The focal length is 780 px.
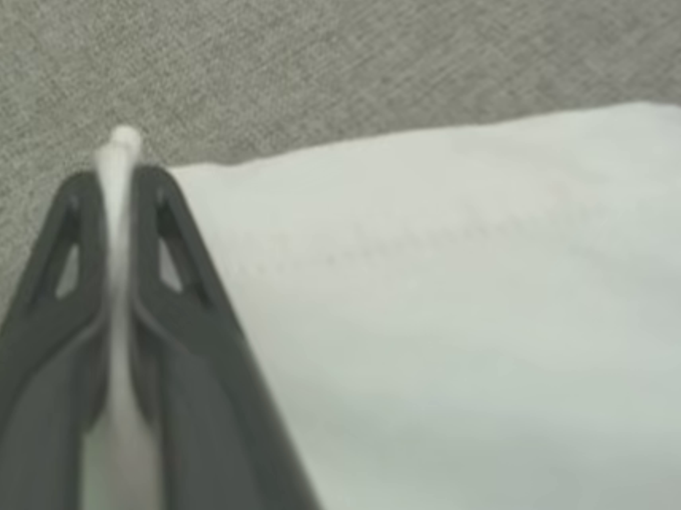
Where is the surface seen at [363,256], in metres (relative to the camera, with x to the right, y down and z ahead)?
(0.003, 0.000, 0.127)

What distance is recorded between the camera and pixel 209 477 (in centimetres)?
6.7

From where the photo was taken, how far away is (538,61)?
150 mm

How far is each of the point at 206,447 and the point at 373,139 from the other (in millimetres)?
82

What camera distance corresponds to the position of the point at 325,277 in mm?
125

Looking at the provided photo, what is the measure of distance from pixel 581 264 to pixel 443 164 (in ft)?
0.086

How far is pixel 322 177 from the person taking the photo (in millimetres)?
135

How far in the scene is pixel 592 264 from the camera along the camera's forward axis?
0.419ft

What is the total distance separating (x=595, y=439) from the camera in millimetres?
115

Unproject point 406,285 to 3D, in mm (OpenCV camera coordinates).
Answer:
(10, 4, 125)

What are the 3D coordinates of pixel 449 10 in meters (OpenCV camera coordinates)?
(0.020, -0.048, 0.153)

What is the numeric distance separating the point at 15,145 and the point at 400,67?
7.3cm

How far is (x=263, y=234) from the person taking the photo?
5.05 inches

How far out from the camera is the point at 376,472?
4.45 inches

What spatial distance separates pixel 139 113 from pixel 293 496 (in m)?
0.092

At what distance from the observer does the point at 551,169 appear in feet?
0.447
